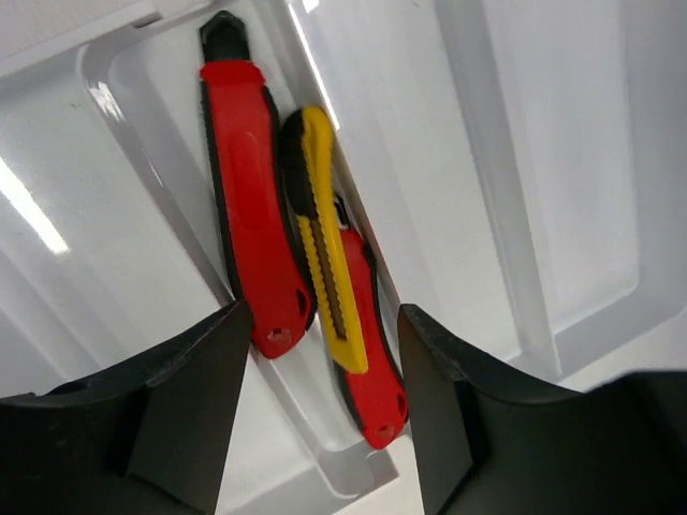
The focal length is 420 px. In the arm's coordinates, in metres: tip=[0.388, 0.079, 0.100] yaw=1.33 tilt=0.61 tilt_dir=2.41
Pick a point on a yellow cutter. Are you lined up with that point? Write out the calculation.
Yellow cutter: at (323, 259)
Where the gripper would land if lowered vertically: (289, 259)
Error right in the image ≈ 0.015 m
Error up in the image ≈ 0.001 m
Image right, in the arm's axes = (cos(yaw), sin(yaw)) = (cos(1.33), sin(1.33)) = (0.238, 0.971)
Image up, in the arm's axes = (-sin(yaw), cos(yaw)) = (-0.971, 0.238)
Move = error right * image right + error up * image up = 0.015 * (0.238, 0.971) + 0.001 * (-0.971, 0.238) = (0.003, 0.015) m
Target = tip + move = (0.388, 0.079) + (0.003, 0.015) = (0.391, 0.094) m
Distance to move = sqrt(0.003^2 + 0.015^2) = 0.015 m
Lined up (within 0.02 m)? 0.015 < 0.02, so yes
